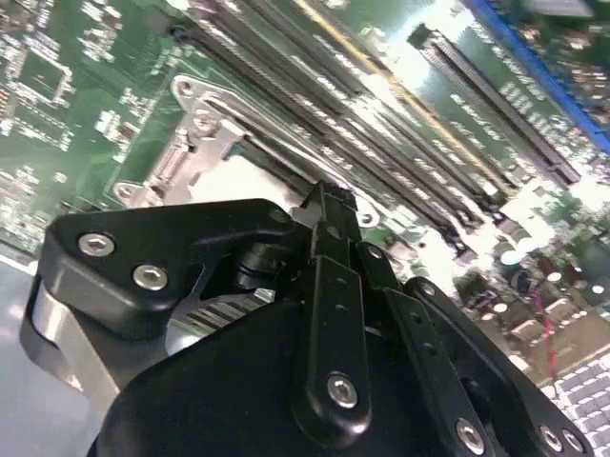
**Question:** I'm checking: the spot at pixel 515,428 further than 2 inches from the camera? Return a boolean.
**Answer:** true

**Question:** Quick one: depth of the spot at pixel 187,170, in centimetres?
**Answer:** 16 centimetres or so.

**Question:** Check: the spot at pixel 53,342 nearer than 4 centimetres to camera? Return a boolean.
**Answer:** false

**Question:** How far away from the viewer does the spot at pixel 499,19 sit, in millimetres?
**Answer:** Somewhere near 124 millimetres.

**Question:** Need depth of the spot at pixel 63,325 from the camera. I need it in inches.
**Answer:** Close to 3 inches.

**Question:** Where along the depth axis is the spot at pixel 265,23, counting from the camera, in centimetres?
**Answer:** The spot at pixel 265,23 sits about 13 centimetres away.

